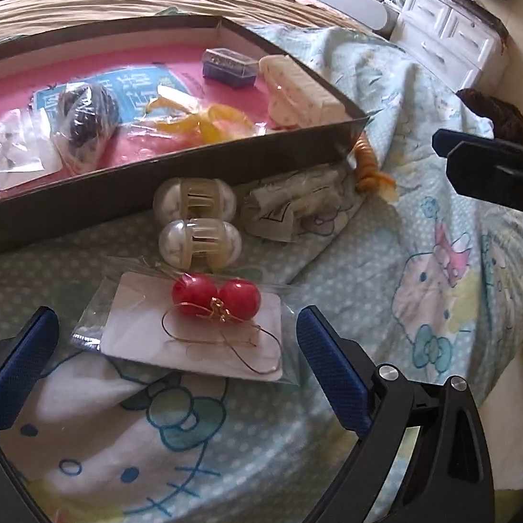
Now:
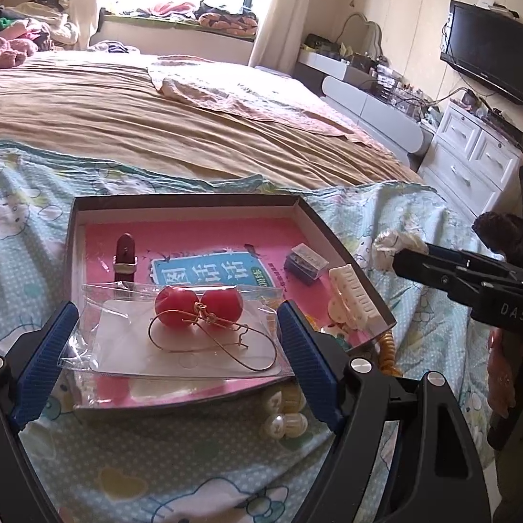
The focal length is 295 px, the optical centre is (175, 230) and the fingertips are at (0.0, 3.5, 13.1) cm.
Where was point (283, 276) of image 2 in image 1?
[200, 81]
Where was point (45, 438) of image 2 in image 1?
out of view
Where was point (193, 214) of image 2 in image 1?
[93, 47]
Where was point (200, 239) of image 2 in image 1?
[98, 66]
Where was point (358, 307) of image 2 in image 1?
[305, 93]
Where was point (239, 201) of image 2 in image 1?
[145, 25]
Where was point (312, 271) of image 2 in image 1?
[237, 68]
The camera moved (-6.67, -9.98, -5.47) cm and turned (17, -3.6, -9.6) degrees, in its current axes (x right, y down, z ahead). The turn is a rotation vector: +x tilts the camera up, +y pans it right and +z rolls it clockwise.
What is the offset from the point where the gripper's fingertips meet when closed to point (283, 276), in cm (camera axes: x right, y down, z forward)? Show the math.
Match in image 1: (200, 81)
Lens distortion: too large to triangulate
Depth ≈ 30.9 cm
Right of the camera ≈ 12.0 cm
Down from the camera ≈ 5.1 cm
From the fingertips = (right, down, depth) - fingertips = (12.0, 5.1, 30.9) - (0.0, 3.5, 13.1) = (12.0, 1.6, 17.8) cm
Between the fingers? no
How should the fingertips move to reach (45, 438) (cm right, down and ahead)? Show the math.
Match in image 1: out of view, so can't triangulate
Depth ≈ 15.0 cm
Right of the camera ≈ -8.9 cm
Down from the camera ≈ 14.3 cm
From the fingertips = (right, down, depth) - fingertips = (-8.9, 14.3, 15.0) - (0.0, 3.5, 13.1) = (-8.9, 10.8, 1.9) cm
Between the fingers? no
